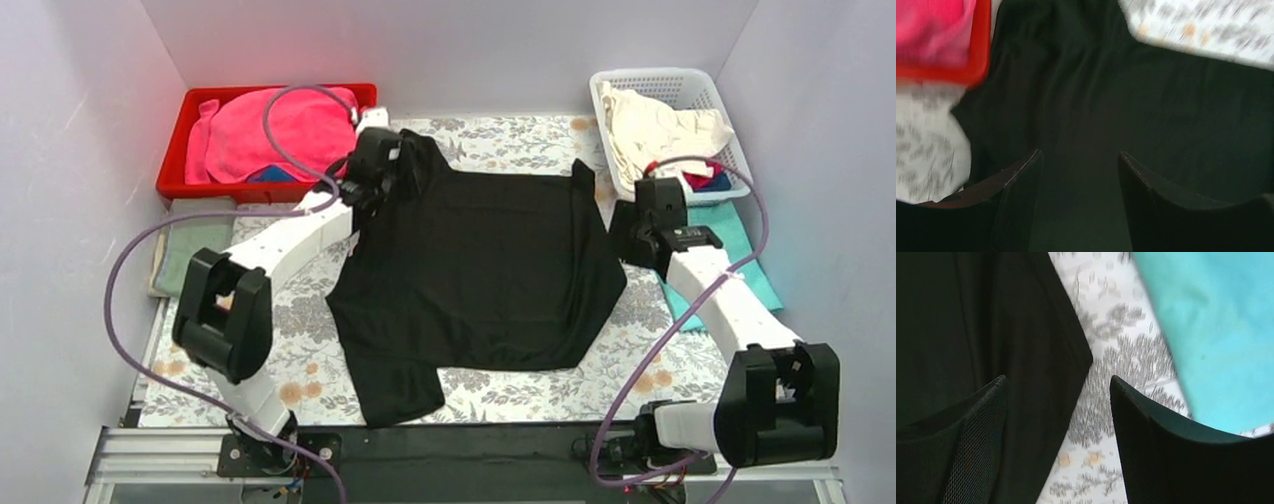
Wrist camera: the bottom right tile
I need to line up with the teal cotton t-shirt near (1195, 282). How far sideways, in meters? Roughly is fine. 0.10m right to line up with the teal cotton t-shirt near (1195, 282).
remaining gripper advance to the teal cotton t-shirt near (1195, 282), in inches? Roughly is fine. Around 3in to go.
